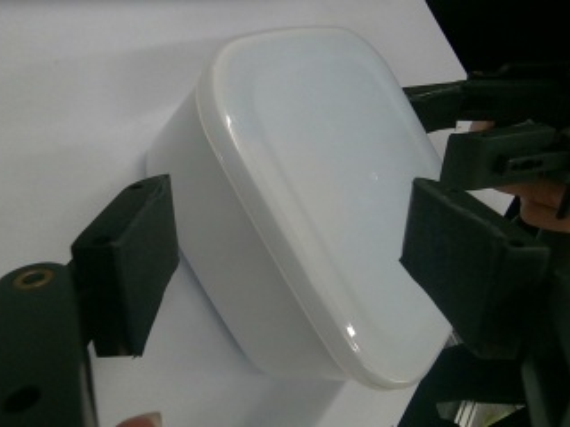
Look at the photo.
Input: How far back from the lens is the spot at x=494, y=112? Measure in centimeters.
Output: 20.1 centimetres
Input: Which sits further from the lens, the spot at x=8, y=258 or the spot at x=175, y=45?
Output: the spot at x=175, y=45
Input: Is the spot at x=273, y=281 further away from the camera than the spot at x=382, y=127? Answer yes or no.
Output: no
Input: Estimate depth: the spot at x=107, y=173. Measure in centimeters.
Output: 14.4 centimetres
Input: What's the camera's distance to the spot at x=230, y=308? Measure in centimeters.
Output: 14.5 centimetres
